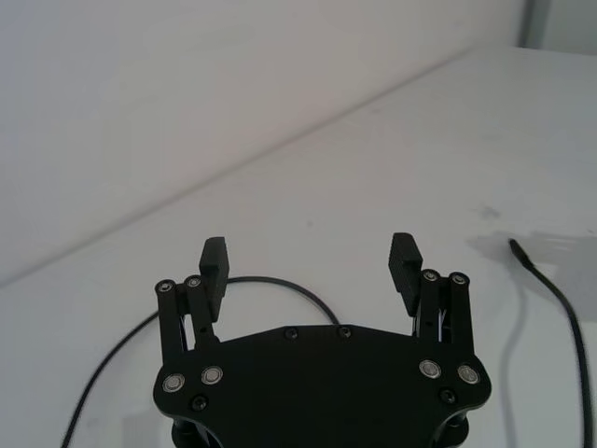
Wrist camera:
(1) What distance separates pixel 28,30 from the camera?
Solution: The camera is 12.8 inches from pixel 28,30.
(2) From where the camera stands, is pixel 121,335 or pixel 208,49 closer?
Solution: Pixel 121,335 is nearer the lens.
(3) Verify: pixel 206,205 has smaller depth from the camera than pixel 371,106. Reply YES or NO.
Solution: YES
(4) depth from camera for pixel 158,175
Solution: Estimated at 18.5 inches.
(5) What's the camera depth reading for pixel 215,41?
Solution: I'd estimate 16.9 inches.
